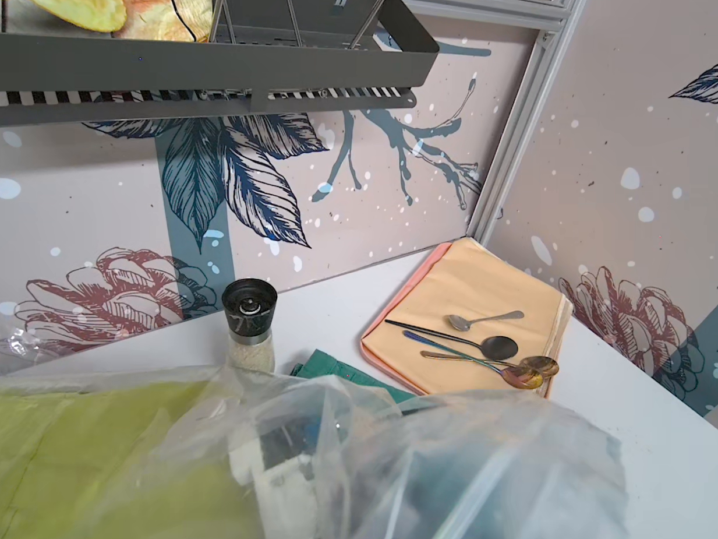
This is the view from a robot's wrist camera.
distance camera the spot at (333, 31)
46.4cm.

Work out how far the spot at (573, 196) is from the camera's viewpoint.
75.6cm.

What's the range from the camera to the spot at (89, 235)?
48.2cm.

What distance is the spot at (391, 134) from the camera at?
69.2cm.

